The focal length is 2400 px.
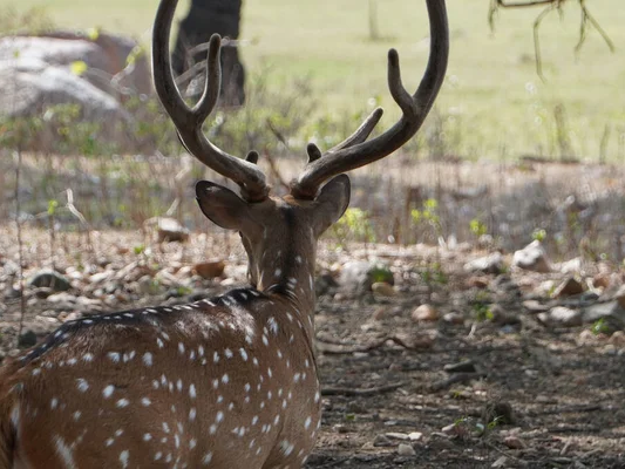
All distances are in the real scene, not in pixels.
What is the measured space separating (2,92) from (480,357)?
691 inches

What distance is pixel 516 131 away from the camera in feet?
129

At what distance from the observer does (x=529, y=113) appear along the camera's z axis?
42.3 meters

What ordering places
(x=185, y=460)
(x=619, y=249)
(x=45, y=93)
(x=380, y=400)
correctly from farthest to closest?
(x=45, y=93)
(x=619, y=249)
(x=380, y=400)
(x=185, y=460)

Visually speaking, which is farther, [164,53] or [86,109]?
[86,109]

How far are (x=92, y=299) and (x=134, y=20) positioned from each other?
2079 inches

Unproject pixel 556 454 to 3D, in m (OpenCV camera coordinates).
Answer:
(1.21, 1.09, 11.89)

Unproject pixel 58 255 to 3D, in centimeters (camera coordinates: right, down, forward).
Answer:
(-203, 16, 1909)

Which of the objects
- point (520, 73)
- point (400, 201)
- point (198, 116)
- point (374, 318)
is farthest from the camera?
point (520, 73)

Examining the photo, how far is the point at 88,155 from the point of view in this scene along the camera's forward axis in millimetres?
22211

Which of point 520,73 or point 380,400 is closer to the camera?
point 380,400

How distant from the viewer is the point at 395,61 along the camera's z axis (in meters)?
11.3

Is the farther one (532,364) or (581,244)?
(581,244)

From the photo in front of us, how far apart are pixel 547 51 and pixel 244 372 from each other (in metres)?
50.5

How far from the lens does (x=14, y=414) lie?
25.9 feet

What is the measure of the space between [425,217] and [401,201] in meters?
3.99

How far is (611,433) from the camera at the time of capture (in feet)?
41.2

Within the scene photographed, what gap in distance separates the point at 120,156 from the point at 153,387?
720 inches

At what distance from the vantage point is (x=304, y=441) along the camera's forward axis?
1005cm

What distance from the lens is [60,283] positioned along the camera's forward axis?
17.1 metres

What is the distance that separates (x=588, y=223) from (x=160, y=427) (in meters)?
13.6

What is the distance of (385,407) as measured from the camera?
1337 centimetres

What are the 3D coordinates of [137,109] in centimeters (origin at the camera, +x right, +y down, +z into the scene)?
(-218, -156, 2988)
